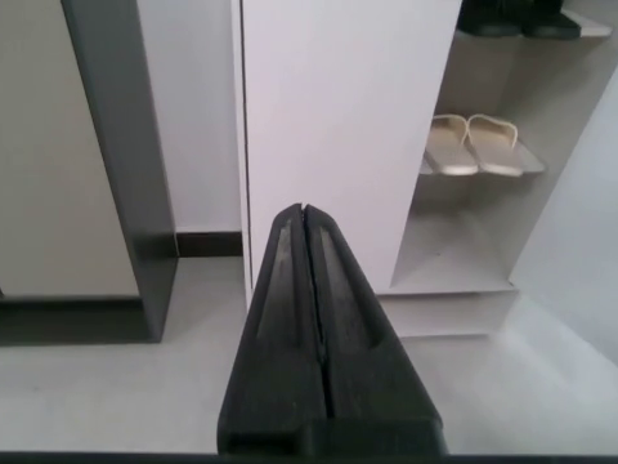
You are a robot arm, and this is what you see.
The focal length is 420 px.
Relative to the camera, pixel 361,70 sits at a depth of 0.515 m.
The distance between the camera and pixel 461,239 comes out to 0.863 m.
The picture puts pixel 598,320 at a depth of 0.656 m.
